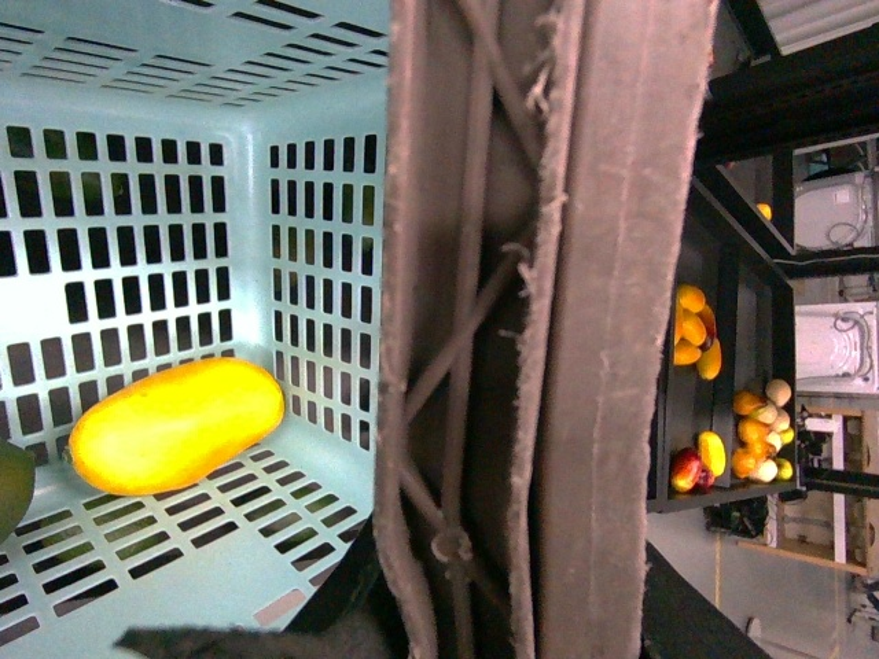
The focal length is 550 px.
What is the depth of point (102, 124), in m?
0.265
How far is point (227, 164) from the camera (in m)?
0.314
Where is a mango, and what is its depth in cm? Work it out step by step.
Position in the image: (176, 424)
Edges: (154, 373), (200, 480)
Size in the image = √((200 − 154)² + (480 − 373)²) = 116 px
True size ≈ 6.4 cm
Depth = focal length × true size ÷ size in the image = 550 × 6.4 ÷ 116 = 30.3 cm
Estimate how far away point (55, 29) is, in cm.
17.4
